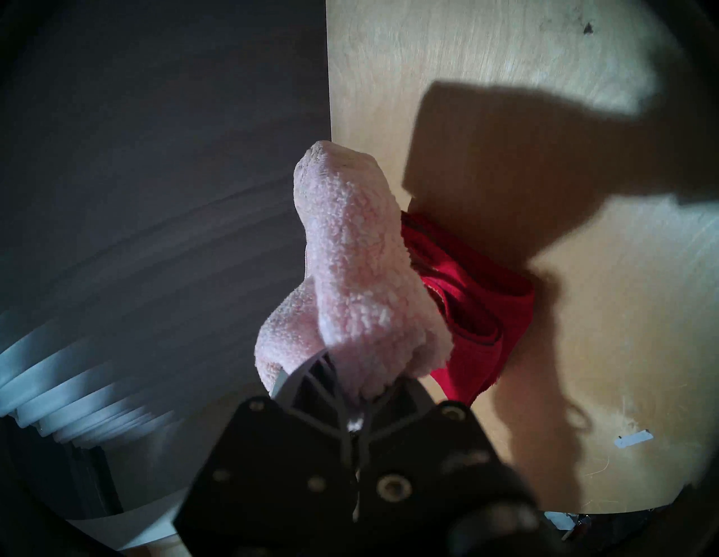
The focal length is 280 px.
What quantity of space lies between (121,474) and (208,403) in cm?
100.3

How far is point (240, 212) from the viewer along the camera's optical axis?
1030 millimetres

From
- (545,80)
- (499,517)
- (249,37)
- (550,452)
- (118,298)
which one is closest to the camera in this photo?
(499,517)

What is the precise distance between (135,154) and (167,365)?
4.020ft

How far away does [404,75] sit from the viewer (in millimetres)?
225

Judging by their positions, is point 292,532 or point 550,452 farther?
point 550,452

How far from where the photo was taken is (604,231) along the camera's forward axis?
14.6 centimetres

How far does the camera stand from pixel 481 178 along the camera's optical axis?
21.3 cm

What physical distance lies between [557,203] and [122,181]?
1.023 m

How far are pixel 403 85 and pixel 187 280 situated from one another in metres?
1.184

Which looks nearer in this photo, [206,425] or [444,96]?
[444,96]

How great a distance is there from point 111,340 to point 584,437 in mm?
1604

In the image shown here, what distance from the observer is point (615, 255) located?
14.5cm

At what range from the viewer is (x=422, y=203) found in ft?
0.953

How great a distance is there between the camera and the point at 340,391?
0.094m

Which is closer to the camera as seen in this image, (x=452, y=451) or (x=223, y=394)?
(x=452, y=451)

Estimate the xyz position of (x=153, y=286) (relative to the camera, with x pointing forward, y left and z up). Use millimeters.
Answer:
(1034, 824, -41)

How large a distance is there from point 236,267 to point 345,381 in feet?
4.084

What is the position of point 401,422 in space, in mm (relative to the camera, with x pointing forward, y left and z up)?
(73, -13, -41)

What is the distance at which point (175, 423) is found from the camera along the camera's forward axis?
200.0cm

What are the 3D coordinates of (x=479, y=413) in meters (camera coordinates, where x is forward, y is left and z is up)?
(0.383, -0.184, -0.205)

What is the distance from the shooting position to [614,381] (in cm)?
17.3

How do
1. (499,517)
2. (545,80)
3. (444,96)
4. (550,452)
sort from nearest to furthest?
1. (499,517)
2. (545,80)
3. (444,96)
4. (550,452)
